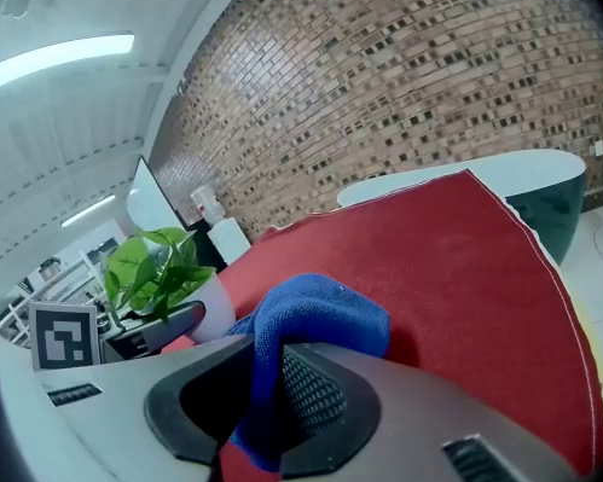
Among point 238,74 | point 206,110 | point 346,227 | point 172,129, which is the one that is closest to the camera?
point 346,227

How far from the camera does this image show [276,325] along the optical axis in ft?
0.32

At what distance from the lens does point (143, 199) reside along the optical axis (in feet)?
5.67

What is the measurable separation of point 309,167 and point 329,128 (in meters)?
0.40

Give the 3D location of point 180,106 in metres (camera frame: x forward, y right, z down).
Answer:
(1.889, -1.622, -1.937)

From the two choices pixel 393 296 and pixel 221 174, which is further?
pixel 221 174

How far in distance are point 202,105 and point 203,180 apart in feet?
3.60

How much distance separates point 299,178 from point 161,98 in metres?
2.65

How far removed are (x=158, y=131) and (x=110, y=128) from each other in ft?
3.34

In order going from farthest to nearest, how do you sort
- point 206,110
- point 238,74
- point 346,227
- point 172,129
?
1. point 172,129
2. point 206,110
3. point 238,74
4. point 346,227

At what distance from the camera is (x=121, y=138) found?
91.28 inches

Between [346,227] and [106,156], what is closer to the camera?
[346,227]

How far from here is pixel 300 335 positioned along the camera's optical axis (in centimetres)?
10.0

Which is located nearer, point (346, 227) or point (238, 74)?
point (346, 227)

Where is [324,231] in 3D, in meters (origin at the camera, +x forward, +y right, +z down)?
(0.510, 0.064, -0.027)

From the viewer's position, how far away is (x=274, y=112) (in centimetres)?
153.8

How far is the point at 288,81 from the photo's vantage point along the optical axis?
1.33m

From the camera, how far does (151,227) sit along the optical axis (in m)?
1.99

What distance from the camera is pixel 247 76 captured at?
55.39 inches

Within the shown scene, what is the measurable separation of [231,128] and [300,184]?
104.9cm

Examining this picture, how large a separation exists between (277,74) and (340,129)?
0.78m

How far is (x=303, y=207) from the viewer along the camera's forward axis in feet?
6.52

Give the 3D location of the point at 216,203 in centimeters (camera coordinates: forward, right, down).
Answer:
(233.3, -116.0, -52.9)
